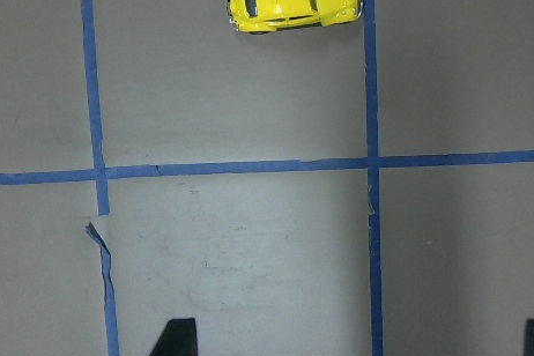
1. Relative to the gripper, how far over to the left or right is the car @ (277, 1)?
Around 4.4 centimetres left.
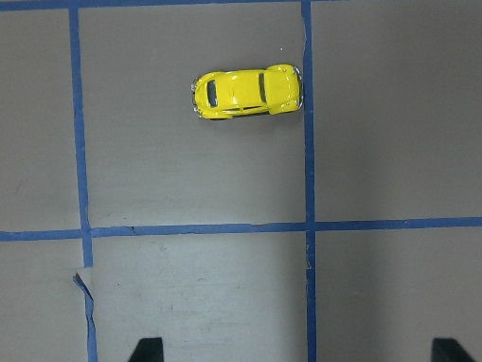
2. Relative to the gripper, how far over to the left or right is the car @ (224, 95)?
Around 4.9 centimetres left.
